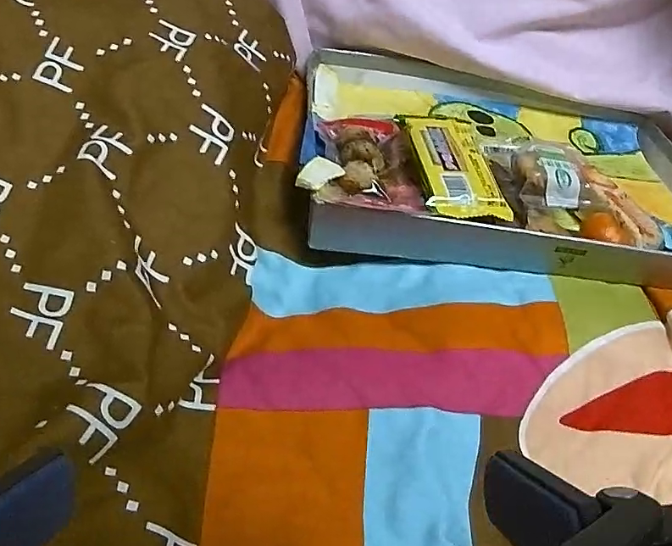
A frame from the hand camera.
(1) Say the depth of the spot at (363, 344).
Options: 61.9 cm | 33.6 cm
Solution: 33.6 cm
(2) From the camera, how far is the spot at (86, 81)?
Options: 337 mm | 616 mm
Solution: 337 mm
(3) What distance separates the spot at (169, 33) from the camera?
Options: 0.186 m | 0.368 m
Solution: 0.368 m
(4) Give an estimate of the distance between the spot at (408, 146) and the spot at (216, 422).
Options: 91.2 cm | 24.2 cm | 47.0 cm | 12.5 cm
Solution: 24.2 cm
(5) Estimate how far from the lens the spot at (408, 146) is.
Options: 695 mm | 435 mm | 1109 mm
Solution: 435 mm
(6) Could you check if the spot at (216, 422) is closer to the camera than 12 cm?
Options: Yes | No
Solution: No
